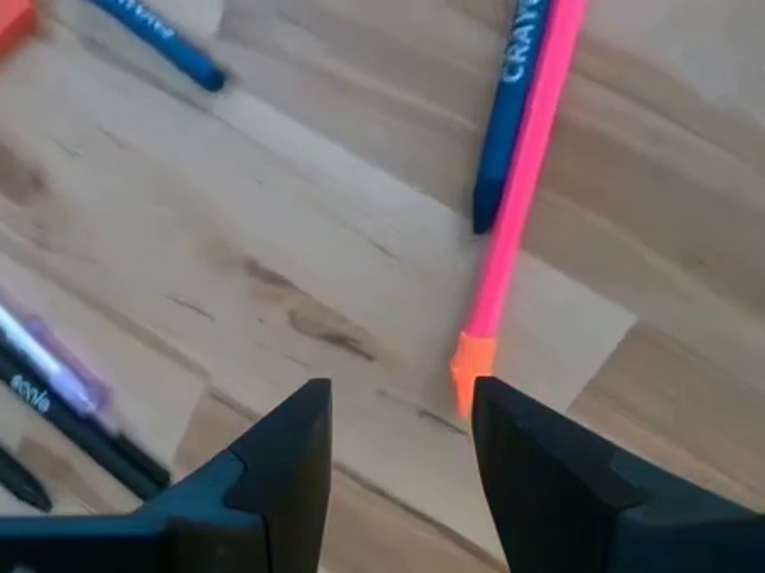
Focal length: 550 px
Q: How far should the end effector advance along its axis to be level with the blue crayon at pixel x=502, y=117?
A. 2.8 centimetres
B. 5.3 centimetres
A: B
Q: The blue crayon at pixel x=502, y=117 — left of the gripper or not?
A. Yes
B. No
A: B
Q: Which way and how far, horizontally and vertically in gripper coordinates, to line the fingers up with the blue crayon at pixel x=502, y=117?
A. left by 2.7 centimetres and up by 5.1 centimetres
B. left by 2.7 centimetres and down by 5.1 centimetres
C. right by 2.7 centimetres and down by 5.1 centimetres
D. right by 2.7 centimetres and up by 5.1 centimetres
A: D
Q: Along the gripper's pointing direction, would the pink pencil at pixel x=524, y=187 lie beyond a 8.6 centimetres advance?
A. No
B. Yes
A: A
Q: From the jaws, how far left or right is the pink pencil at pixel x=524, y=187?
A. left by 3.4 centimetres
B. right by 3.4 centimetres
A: B
